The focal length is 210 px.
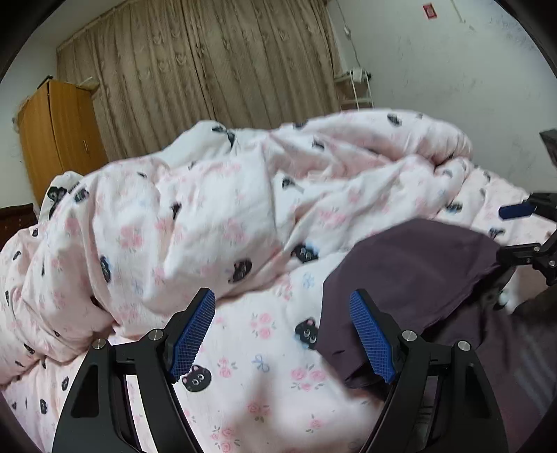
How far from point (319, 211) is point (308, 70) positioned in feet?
6.244

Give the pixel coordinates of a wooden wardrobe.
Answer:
(59, 132)

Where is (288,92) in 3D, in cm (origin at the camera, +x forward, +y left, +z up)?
(157.2, -8.4, 124.4)

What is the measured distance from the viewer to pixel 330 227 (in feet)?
0.839

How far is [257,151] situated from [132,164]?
22.3cm

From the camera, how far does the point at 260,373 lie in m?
0.167

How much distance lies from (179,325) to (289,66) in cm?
204.1

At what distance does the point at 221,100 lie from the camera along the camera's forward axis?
1.481 m

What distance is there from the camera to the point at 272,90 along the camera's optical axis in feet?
5.012

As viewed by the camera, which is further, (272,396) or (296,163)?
(296,163)

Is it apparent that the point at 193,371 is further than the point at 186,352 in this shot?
Yes

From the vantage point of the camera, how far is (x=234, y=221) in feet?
0.705

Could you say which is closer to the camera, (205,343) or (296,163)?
(205,343)

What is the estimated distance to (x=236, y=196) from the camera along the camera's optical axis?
227 millimetres

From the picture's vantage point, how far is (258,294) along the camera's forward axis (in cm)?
22.7

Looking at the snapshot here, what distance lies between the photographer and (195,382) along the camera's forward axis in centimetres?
16.2

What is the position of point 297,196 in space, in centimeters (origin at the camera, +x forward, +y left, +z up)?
(26.3, -2.2, 4.8)

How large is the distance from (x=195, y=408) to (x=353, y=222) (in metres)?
0.273

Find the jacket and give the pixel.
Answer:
(418, 272)
